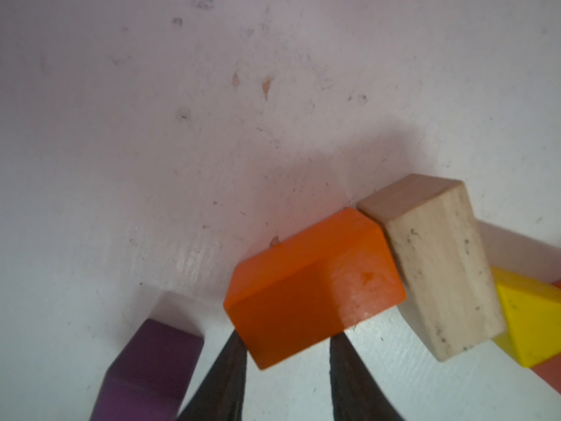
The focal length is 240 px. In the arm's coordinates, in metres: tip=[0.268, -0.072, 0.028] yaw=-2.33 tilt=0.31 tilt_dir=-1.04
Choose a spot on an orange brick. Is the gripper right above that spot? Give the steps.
Orange brick: at (312, 283)
Spot straight below the gripper: (285, 339)
Gap right in the picture ≈ 0.008 m
Gap up in the picture ≈ 0.028 m
Picture right, in the arm's axes = (cos(yaw), sin(yaw)) = (cos(-2.33), sin(-2.33)) = (-0.688, -0.725)
Picture up, in the arm's axes = (-sin(yaw), cos(yaw)) = (0.725, -0.688)
Move = gap right × picture right + gap up × picture up = 0.008 × (-0.688, -0.725) + 0.028 × (0.725, -0.688) = (0.015, -0.025) m
New position = tip + move = (0.268, -0.072) + (0.015, -0.025) = (0.283, -0.097) m
Length of the move = √(0.015² + (-0.025)²) = 0.029 m
Lined up (within 0.02 m)? 0.029 ≥ 0.02, so no
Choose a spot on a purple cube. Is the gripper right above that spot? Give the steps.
Purple cube: at (155, 360)
Spot straight below the gripper: (285, 339)
Gap right in the picture ≈ -0.053 m
Gap up in the picture ≈ -0.007 m
Picture right, in the arm's axes = (cos(yaw), sin(yaw)) = (cos(-2.33), sin(-2.33)) = (-0.688, -0.725)
Picture up, in the arm's axes = (-sin(yaw), cos(yaw)) = (0.725, -0.688)
Move = gap right × picture right + gap up × picture up = -0.053 × (-0.688, -0.725) + (-0.007) × (0.725, -0.688) = (0.031, 0.043) m
New position = tip + move = (0.268, -0.072) + (0.031, 0.043) = (0.299, -0.029) m
Length of the move = √(0.031² + 0.043²) = 0.053 m
Lined up (within 0.02 m)? 0.053 ≥ 0.02, so no
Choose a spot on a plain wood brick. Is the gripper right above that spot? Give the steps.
Plain wood brick: at (440, 269)
Spot straight below the gripper: (285, 339)
Gap right in the picture ≈ 0.053 m
Gap up in the picture ≈ 0.031 m
Picture right, in the arm's axes = (cos(yaw), sin(yaw)) = (cos(-2.33), sin(-2.33)) = (-0.688, -0.725)
Picture up, in the arm's axes = (-sin(yaw), cos(yaw)) = (0.725, -0.688)
Move = gap right × picture right + gap up × picture up = 0.053 × (-0.688, -0.725) + 0.031 × (0.725, -0.688) = (-0.014, -0.060) m
New position = tip + move = (0.268, -0.072) + (-0.014, -0.060) = (0.254, -0.132) m
Length of the move = √((-0.014)² + (-0.060)²) = 0.062 m
Lined up (within 0.02 m)? 0.062 ≥ 0.02, so no
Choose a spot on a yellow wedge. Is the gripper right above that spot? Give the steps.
Yellow wedge: at (546, 324)
Spot straight below the gripper: (285, 339)
Gap right in the picture ≈ 0.098 m
Gap up in the picture ≈ 0.009 m
Picture right, in the arm's axes = (cos(yaw), sin(yaw)) = (cos(-2.33), sin(-2.33)) = (-0.688, -0.725)
Picture up, in the arm's axes = (-sin(yaw), cos(yaw)) = (0.725, -0.688)
Move = gap right × picture right + gap up × picture up = 0.098 × (-0.688, -0.725) + 0.009 × (0.725, -0.688) = (-0.061, -0.077) m
New position = tip + move = (0.268, -0.072) + (-0.061, -0.077) = (0.207, -0.149) m
Length of the move = √((-0.061)² + (-0.077)²) = 0.098 m
Lined up (within 0.02 m)? 0.098 ≥ 0.02, so no
